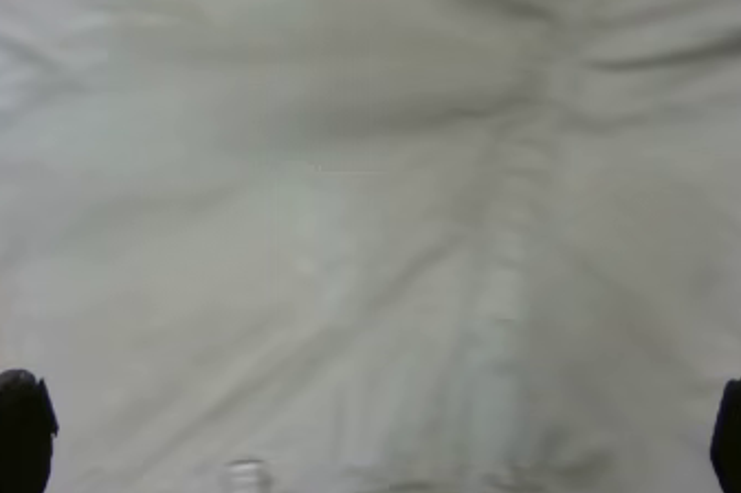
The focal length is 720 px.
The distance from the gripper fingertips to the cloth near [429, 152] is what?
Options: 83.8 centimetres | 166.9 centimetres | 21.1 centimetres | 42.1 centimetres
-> 21.1 centimetres
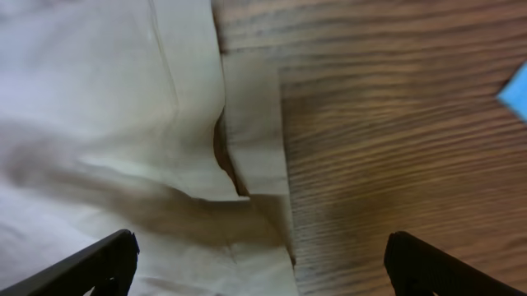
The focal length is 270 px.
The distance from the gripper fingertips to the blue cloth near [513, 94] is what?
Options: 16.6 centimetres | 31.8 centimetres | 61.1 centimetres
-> 16.6 centimetres
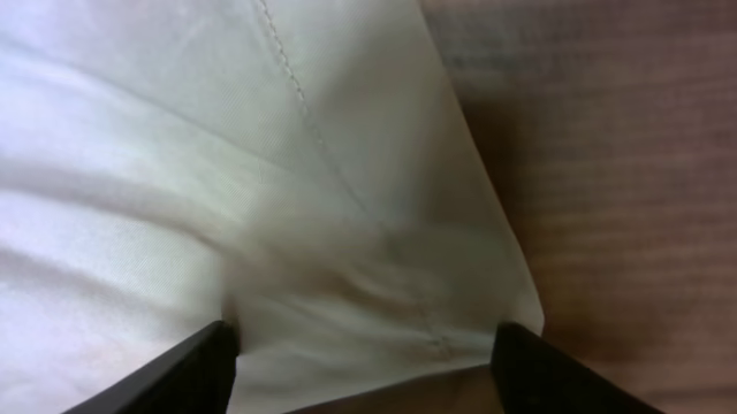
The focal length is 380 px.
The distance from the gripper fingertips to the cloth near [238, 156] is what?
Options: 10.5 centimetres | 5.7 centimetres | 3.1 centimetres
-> 5.7 centimetres
